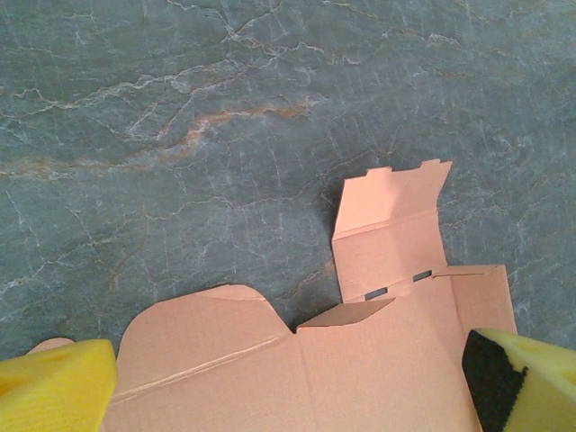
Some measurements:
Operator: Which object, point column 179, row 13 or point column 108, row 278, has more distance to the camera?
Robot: point column 179, row 13
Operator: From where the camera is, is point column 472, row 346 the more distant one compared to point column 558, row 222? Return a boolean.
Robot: false
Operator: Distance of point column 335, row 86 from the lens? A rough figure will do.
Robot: 0.24 m
